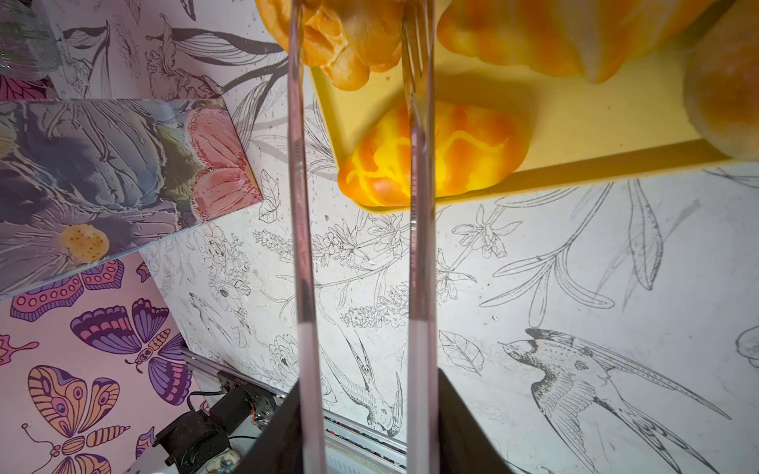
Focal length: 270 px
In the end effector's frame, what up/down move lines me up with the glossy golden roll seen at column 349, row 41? Up by 10.7 cm.
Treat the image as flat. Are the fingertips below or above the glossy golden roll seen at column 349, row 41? Below.
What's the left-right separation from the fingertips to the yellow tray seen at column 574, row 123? Right by 10.8 cm.
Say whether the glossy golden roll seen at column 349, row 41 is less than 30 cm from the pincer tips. Yes.
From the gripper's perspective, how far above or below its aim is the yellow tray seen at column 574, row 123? Up by 7.3 cm.
